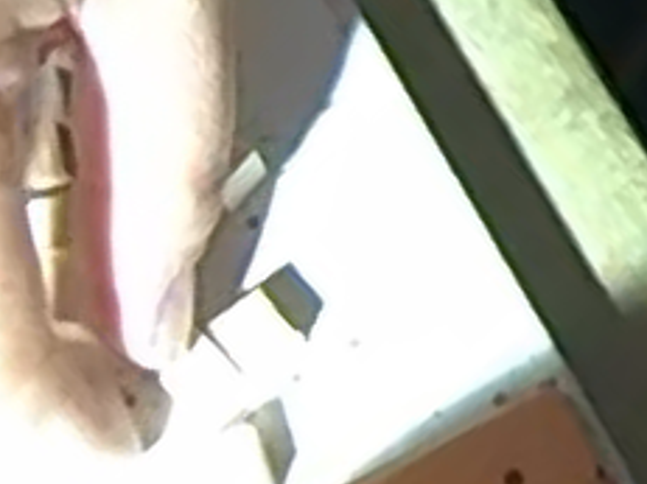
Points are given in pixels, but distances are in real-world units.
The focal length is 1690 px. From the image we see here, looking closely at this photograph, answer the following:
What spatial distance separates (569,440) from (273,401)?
0.049 metres

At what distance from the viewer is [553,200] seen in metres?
0.293

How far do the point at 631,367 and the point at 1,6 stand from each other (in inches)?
4.92

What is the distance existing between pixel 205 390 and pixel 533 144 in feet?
0.243

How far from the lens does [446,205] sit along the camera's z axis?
10.93 inches

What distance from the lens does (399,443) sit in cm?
26.4

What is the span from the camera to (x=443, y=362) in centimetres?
26.8

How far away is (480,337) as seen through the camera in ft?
0.879

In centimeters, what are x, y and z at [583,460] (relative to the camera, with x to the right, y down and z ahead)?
(3.9, 3.3, 25.0)

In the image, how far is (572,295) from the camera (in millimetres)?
285

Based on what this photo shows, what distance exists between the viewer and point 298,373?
0.271 m

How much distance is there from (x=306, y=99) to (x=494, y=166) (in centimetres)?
3.6

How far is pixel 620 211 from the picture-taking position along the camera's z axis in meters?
0.290

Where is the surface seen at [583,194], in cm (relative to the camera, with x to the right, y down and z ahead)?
(4.5, -0.8, 29.2)

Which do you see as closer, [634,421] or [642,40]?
[634,421]

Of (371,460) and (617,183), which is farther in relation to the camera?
(617,183)

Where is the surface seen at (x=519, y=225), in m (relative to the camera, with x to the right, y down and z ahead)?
(0.034, -0.003, 0.293)

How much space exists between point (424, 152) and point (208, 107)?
5.6cm

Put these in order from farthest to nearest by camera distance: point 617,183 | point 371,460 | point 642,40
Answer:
1. point 642,40
2. point 617,183
3. point 371,460

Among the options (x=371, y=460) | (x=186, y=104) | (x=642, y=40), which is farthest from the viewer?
(x=642, y=40)

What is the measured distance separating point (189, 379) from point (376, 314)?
0.104 ft

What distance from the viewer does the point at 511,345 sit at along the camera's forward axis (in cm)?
26.6

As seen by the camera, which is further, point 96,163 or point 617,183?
point 617,183
